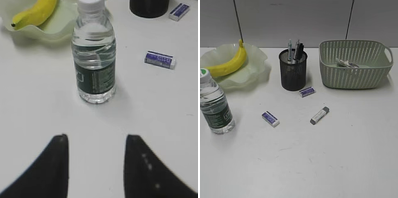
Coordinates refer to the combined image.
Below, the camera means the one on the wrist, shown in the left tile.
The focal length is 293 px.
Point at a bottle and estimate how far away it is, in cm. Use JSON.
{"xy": [94, 49], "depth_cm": 36.5}
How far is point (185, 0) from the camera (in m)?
0.61
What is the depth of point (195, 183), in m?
0.35
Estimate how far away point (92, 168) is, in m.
0.37
